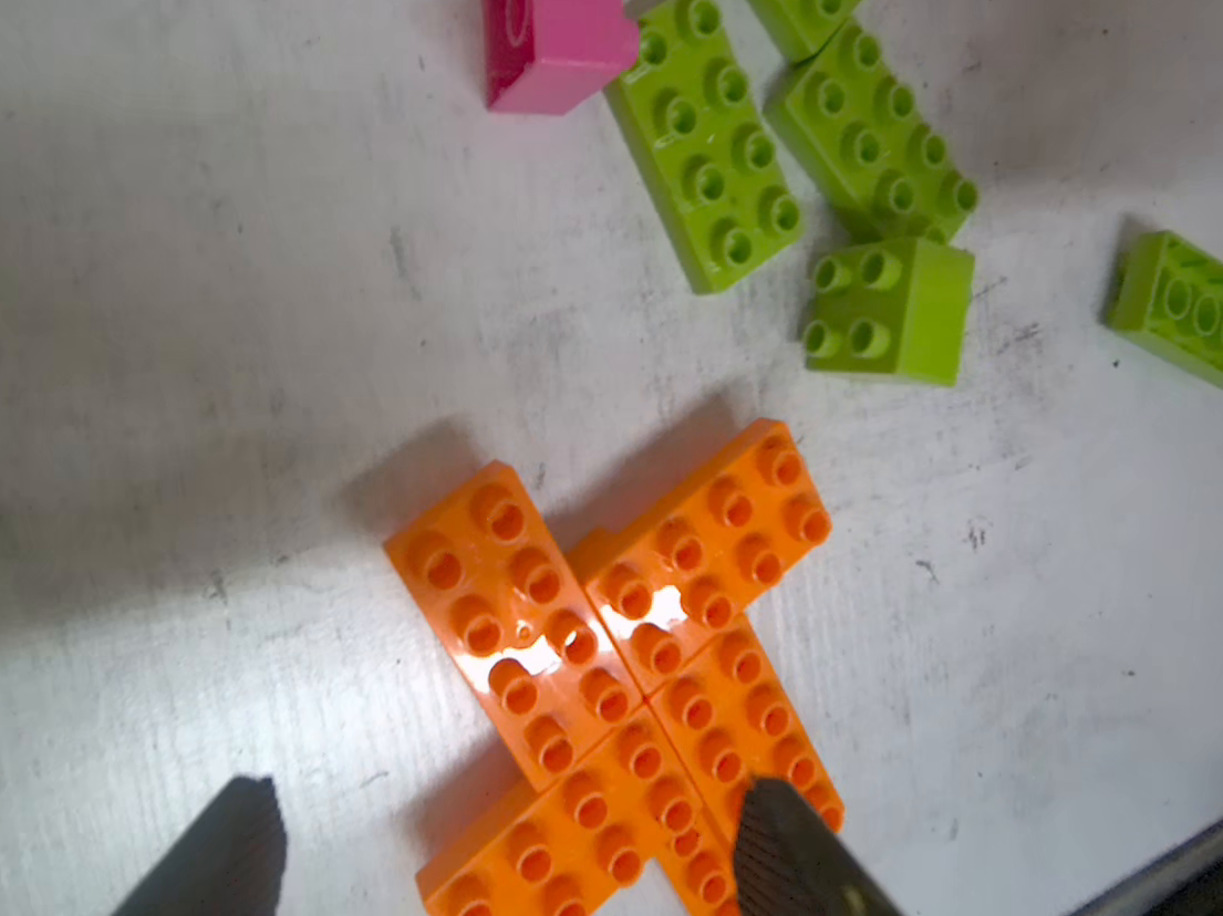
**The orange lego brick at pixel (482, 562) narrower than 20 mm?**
no

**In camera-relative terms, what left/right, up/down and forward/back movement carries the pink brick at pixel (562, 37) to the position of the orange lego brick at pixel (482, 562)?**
16 mm to the left / 98 mm down / 14 mm forward

